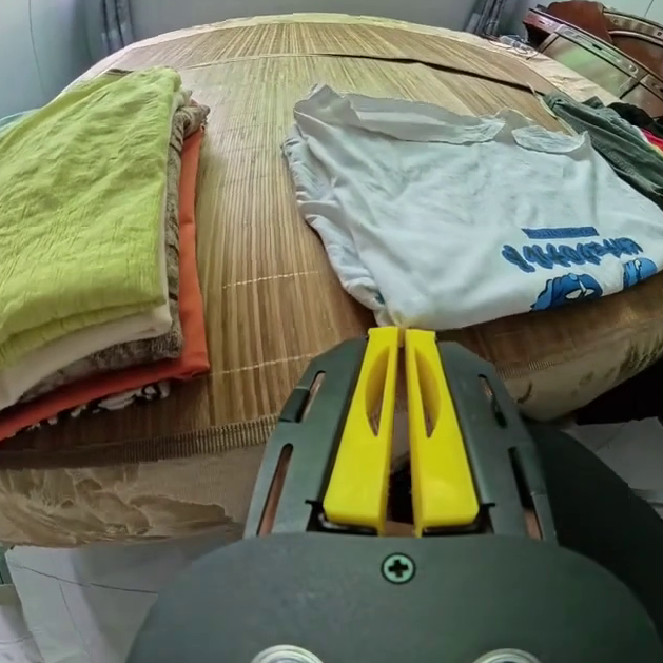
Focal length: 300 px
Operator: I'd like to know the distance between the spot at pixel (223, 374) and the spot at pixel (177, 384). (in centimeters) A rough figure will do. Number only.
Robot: 5
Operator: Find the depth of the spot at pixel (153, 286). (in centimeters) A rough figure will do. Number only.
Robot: 20
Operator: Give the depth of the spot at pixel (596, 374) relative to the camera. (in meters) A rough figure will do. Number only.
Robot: 0.35
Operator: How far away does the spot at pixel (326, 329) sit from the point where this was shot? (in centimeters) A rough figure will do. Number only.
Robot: 31
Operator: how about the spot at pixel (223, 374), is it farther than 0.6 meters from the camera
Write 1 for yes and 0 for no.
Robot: 0
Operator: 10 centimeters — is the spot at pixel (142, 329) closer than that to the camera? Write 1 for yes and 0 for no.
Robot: 0
